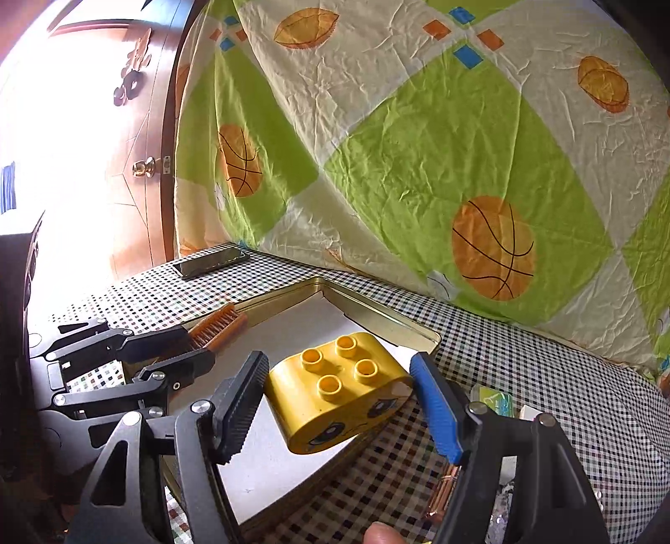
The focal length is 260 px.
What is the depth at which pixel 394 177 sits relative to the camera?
369 millimetres

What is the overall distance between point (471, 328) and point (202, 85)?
2.603 ft

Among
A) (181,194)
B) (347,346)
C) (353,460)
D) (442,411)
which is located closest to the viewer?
(442,411)

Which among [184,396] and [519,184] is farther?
[519,184]

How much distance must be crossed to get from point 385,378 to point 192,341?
14.0 centimetres

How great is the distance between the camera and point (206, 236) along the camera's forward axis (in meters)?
0.63

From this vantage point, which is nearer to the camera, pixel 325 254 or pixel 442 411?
pixel 442 411

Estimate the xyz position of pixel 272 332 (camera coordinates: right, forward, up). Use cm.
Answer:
(-8.0, 30.8, -5.4)

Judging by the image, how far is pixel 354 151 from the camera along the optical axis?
0.38m

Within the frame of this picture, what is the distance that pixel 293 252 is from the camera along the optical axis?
51.7cm

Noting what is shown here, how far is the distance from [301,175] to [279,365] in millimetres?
428

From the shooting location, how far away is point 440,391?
8.2 centimetres

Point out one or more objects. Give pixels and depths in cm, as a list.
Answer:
- yellow Duplo-style brick (335, 389): 9.0 cm

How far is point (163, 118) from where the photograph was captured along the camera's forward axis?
47.1 cm

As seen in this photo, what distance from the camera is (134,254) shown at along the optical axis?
0.75 m

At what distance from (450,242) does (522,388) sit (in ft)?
0.80

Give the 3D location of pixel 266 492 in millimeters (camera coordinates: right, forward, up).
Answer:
(-52, 138, -148)

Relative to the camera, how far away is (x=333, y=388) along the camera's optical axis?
0.297ft
